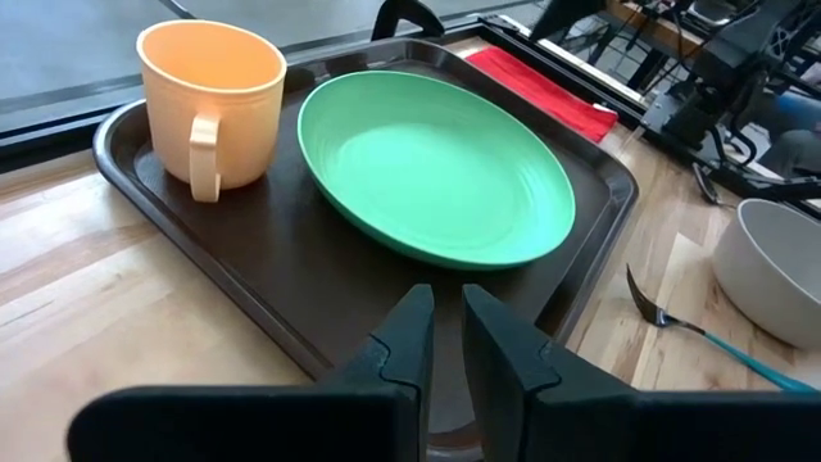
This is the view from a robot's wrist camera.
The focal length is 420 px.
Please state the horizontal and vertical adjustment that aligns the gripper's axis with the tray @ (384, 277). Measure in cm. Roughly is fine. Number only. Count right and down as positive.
-3, 8
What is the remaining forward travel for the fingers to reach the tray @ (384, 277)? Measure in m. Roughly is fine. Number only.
0.18
